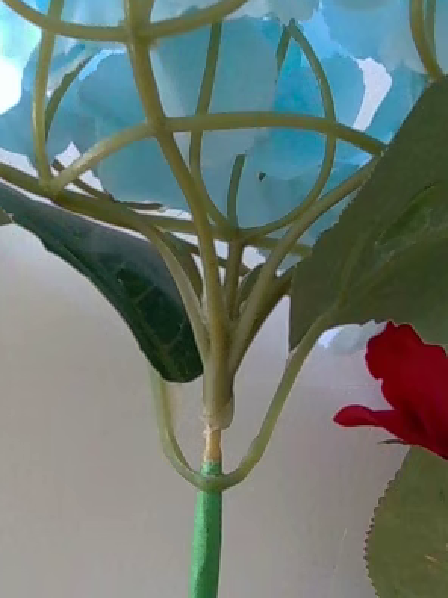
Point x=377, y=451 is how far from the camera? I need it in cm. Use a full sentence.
The z-distance from the camera to point x=377, y=451 is 18.6cm.

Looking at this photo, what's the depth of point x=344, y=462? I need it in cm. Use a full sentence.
The estimated depth of point x=344, y=462 from the camera is 18.6cm.

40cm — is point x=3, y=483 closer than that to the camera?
yep

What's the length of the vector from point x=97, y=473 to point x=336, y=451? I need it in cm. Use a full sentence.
The distance separating point x=97, y=473 and point x=336, y=451 is roughly 7.7cm.

